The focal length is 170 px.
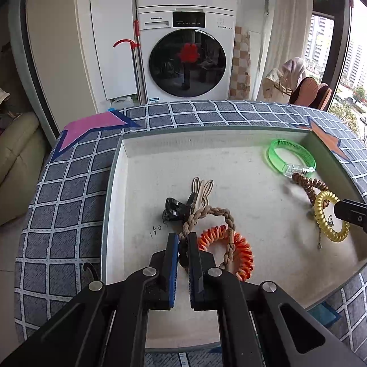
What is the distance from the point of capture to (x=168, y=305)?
0.202 feet

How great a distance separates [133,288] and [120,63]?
1.171 meters

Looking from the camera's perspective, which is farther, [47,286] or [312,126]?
[312,126]

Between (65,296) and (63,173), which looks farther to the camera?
(63,173)

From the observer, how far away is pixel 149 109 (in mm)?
305

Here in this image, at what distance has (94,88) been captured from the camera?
0.709m

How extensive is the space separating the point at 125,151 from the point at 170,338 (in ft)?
0.668

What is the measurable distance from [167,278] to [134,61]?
93.7 cm

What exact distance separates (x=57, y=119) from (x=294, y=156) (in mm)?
1027

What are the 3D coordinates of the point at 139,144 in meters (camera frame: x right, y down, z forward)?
(-0.054, -0.048, 0.206)

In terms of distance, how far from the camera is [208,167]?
20.3 centimetres

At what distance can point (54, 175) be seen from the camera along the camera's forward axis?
0.684 feet

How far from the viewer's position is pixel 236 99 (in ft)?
4.027

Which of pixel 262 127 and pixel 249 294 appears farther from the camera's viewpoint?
pixel 262 127

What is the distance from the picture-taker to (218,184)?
0.612 ft

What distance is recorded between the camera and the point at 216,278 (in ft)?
0.233

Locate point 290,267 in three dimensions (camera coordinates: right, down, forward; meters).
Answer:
(0.100, 0.076, 0.125)

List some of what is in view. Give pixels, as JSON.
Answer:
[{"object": "orange coil tie", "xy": [238, 254]}]
